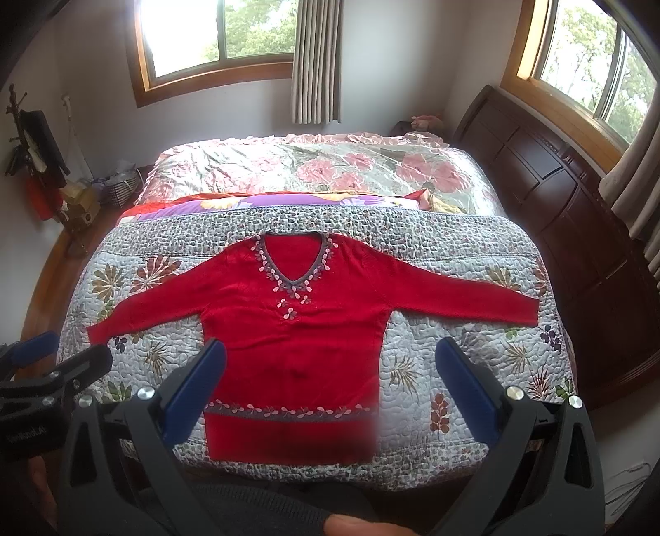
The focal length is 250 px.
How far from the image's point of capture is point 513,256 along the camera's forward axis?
633 millimetres

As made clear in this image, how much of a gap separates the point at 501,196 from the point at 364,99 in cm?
137.4

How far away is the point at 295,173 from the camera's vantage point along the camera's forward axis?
124.7 centimetres

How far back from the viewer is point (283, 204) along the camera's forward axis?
76.8cm

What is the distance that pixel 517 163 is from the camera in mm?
1016

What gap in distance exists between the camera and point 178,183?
46.57 inches

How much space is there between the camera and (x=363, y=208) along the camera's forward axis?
0.724 meters

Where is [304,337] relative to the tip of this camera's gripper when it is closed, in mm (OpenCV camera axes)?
(-62, 105, 414)

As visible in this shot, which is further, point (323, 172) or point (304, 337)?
point (323, 172)

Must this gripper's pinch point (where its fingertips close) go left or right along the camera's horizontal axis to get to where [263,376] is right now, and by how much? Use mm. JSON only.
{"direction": "left", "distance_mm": 147}

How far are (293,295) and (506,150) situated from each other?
4.617 ft

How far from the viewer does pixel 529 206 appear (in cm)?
97.1

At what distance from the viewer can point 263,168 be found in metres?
1.274

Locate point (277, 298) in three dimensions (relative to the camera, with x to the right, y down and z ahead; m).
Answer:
(-0.128, 0.061, 0.582)

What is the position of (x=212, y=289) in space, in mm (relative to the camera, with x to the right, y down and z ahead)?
(-299, 41, 581)

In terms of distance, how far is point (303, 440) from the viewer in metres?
0.429

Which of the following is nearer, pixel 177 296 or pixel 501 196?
pixel 177 296

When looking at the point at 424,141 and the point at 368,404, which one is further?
the point at 424,141

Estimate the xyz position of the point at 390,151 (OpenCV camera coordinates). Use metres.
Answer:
(0.331, -0.701, 1.320)

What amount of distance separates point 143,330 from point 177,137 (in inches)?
81.31

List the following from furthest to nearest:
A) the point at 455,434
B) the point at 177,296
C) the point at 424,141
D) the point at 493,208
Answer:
the point at 424,141
the point at 493,208
the point at 177,296
the point at 455,434

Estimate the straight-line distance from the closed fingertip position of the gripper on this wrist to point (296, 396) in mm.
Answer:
418

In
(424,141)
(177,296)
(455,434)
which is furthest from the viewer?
(424,141)

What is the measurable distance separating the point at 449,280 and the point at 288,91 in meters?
1.917

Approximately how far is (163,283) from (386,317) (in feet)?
1.957

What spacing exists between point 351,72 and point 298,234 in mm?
1733

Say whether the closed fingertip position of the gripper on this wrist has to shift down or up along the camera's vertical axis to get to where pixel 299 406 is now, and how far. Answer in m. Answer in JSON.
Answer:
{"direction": "down", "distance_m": 0.238}
